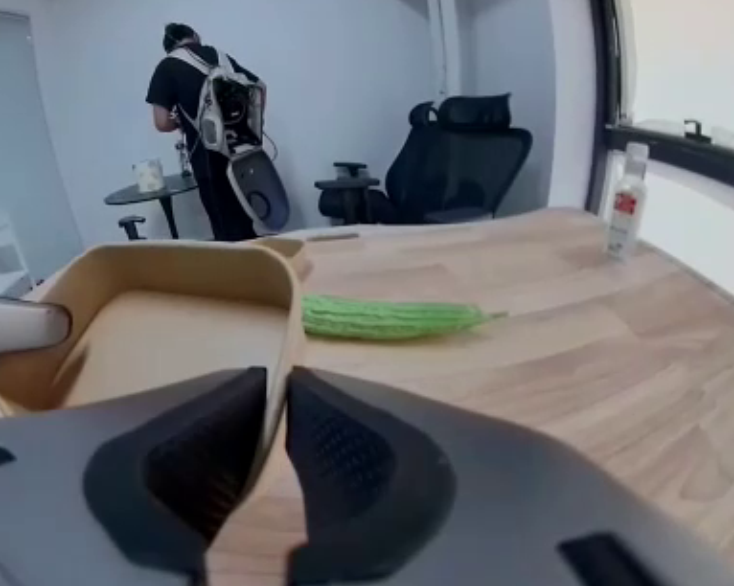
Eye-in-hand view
Operator: Tell me whether pixel (294, 223) is closer to the camera than pixel (209, 106). Write 1 for yes and 0 for no.
Robot: 0
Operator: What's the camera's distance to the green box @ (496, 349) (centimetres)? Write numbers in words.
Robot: No green box in this image
Operator: Give me the depth of the container @ (165, 318). Report lengths in centimetres. Write numbers in words.
Robot: Fourteen centimetres
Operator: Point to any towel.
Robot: No towel in this image
Operator: the depth at pixel (263, 35) (centimetres)? Write numbers in words.
Robot: One hundred thirty-four centimetres
